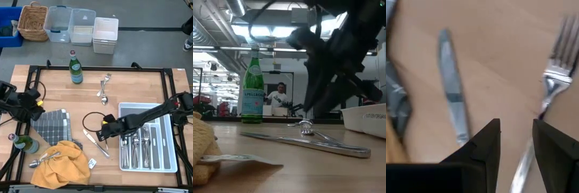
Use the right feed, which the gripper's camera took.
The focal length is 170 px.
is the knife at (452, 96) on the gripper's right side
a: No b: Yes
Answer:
a
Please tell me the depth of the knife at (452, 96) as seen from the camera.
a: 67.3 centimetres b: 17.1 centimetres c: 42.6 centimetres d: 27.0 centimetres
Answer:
b
